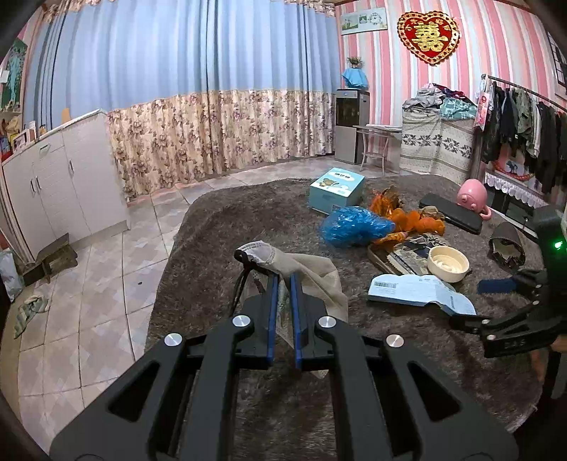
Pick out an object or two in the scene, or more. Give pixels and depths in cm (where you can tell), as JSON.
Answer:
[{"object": "shaggy brown table cover", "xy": [220, 227], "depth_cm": 34.1}, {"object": "beige cloth bag", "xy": [312, 273]}]

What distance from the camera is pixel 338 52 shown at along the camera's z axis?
2.386 metres

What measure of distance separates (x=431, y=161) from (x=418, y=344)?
218.0 cm

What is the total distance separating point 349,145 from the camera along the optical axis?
2.682m

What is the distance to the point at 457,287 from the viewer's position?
0.206 meters

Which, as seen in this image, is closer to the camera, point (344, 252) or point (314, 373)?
point (314, 373)

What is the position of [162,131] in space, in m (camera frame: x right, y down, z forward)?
(-1.163, -0.905, 1.735)

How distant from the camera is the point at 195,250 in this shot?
293 millimetres

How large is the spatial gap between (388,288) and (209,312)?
19.0cm

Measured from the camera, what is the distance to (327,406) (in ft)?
0.405

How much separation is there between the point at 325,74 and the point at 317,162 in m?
1.299

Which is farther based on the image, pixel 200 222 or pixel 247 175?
pixel 247 175

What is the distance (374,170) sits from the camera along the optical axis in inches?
97.25

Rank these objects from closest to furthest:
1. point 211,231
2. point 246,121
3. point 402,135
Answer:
point 211,231 → point 402,135 → point 246,121

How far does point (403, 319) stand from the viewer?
0.606 ft

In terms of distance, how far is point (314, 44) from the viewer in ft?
7.067

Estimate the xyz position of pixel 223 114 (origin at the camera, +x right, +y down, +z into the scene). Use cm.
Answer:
(-63.0, -117.0, 202.9)

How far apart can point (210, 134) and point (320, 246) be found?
2.162 metres
